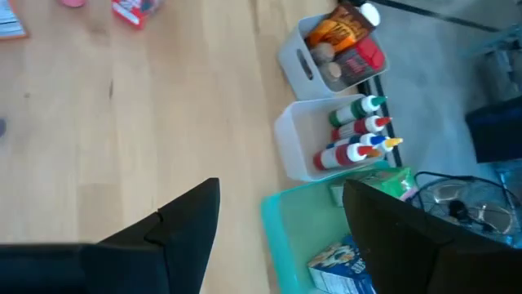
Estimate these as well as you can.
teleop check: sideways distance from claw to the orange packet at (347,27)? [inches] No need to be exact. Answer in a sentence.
The left/right gap between the gripper fingers and the orange packet at (347,27) measures 6 inches right.

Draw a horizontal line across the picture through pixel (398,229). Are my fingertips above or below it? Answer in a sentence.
In the picture, the fingertips are above pixel (398,229).

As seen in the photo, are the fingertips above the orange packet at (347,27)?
No.

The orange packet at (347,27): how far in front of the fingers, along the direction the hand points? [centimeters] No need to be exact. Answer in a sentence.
The forward offset of the orange packet at (347,27) from the gripper's fingertips along the gripper's pointing direction is 42 centimeters.

